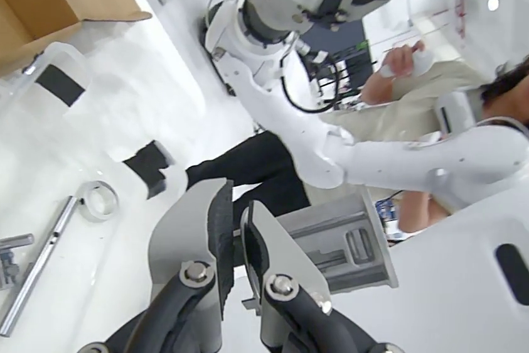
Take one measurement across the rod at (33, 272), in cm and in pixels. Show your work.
Real size ≈ 15.2 cm
Edges: (1, 336), (74, 196)
Size in the image = sqrt((74 - 1)^2 + (336 - 196)^2) = 158 px
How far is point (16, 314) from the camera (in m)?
0.26
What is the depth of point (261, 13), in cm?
29.6
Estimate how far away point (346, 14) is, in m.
0.26
